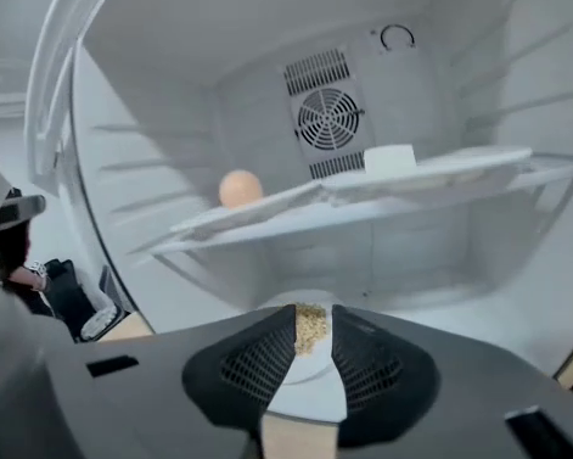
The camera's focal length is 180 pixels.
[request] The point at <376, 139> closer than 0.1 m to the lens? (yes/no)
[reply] no
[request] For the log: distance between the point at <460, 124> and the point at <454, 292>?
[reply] 0.22 m
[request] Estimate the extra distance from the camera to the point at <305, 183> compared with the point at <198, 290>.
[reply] 0.05 m
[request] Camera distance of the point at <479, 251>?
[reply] 0.16 m
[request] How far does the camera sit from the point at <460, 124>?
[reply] 0.14 m
